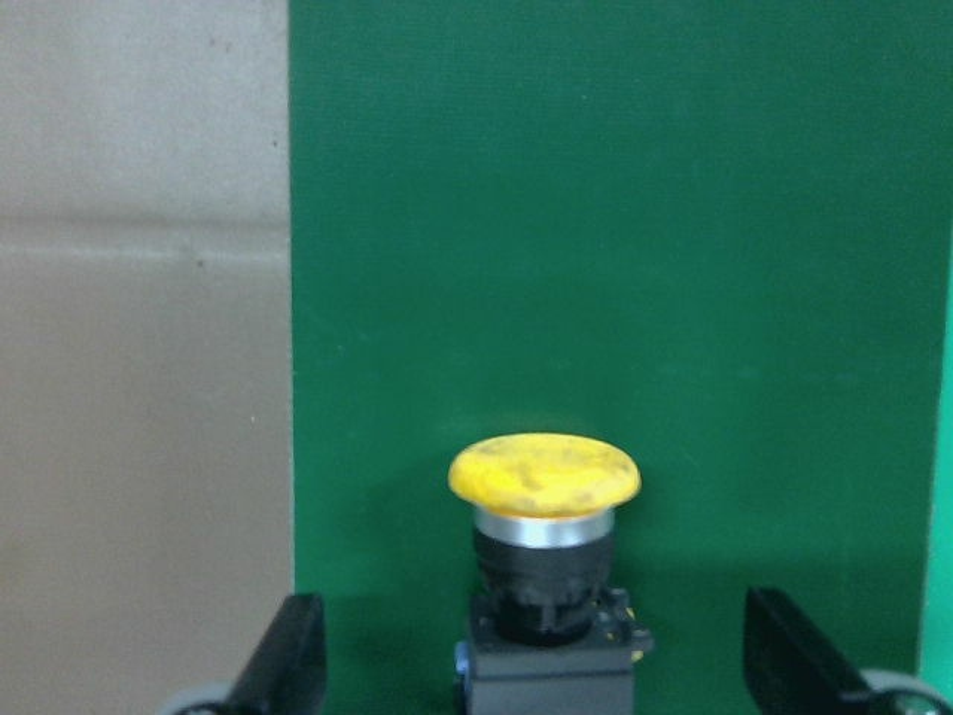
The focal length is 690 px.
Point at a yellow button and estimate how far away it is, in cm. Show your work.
Position in the image: (538, 475)
Opposite edges: (448, 475), (639, 475)
Size in pixels = 639 - 448 = 191 px
Actual size ≈ 4.2 cm
Depth = focal length · actual size / size in pixels = 690 · 4.2 / 191 = 15.2 cm
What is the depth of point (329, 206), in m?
0.150
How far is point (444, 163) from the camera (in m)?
0.150
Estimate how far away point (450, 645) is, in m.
0.160
